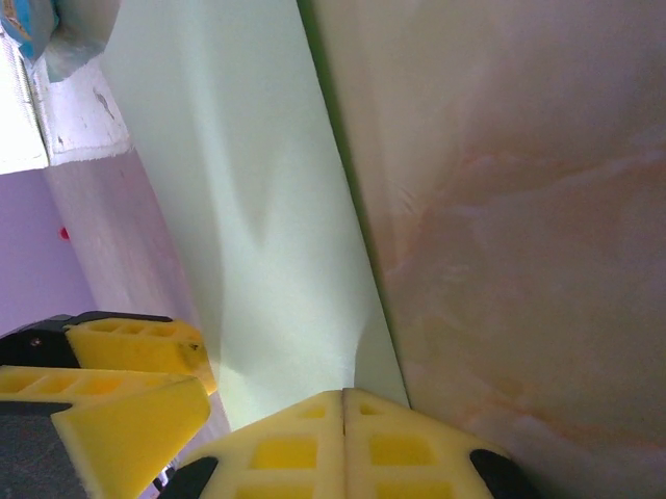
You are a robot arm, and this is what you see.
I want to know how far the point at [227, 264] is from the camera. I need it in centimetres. around 12.9 centimeters
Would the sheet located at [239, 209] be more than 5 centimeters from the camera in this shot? yes
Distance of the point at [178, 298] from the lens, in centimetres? around 19.6 centimeters
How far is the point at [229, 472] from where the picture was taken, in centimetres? around 6.0 centimeters
